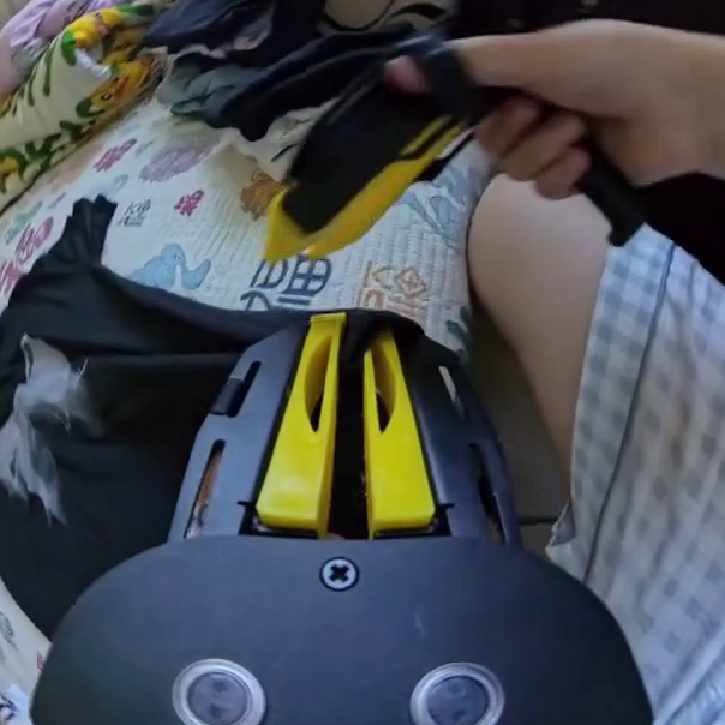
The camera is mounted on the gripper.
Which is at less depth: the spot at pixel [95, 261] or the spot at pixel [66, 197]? the spot at pixel [95, 261]
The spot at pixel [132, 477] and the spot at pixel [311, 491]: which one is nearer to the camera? the spot at pixel [311, 491]
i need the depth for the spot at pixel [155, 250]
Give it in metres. about 0.378 m
